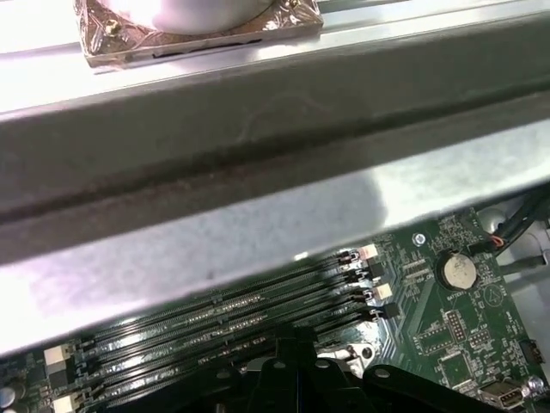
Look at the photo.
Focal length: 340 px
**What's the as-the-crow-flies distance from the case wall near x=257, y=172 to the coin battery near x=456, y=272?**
193 mm

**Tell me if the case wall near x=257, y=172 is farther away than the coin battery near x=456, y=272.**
No

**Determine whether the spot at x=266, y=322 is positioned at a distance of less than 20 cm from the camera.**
Yes

